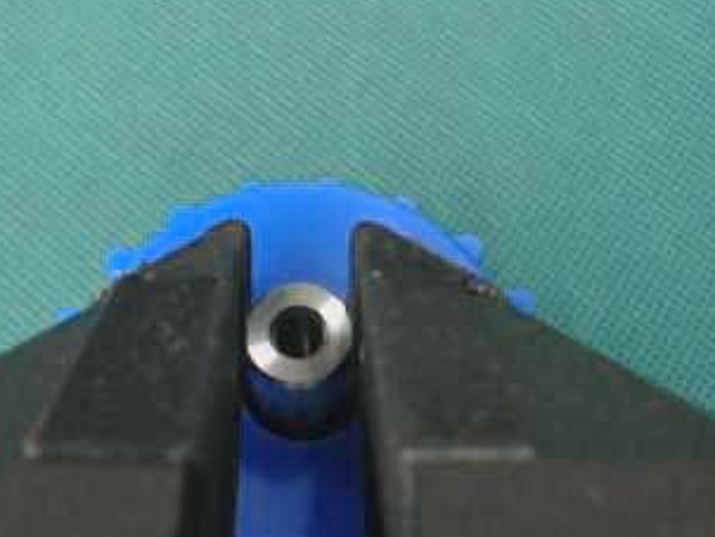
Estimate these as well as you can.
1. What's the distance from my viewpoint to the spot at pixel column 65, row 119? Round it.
23 cm
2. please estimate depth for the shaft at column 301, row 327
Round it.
15 cm
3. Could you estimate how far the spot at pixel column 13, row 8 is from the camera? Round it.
24 cm
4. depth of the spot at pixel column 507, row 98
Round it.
24 cm
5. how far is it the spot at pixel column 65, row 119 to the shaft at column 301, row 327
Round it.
10 cm
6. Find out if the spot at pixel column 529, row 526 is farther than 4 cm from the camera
Yep
